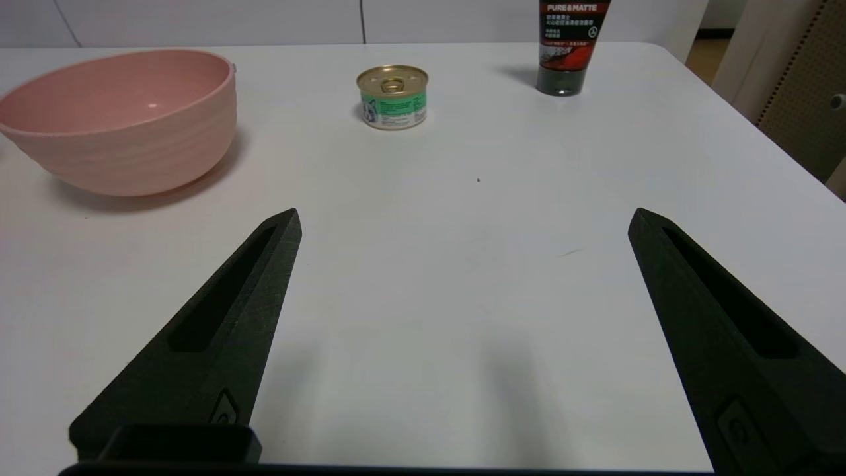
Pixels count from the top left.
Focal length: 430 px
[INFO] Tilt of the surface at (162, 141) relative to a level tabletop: 73°
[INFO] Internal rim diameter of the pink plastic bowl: 143 millimetres
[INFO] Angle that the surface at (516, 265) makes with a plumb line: 90°
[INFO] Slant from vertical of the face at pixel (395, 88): 82°
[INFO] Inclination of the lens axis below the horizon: 41°
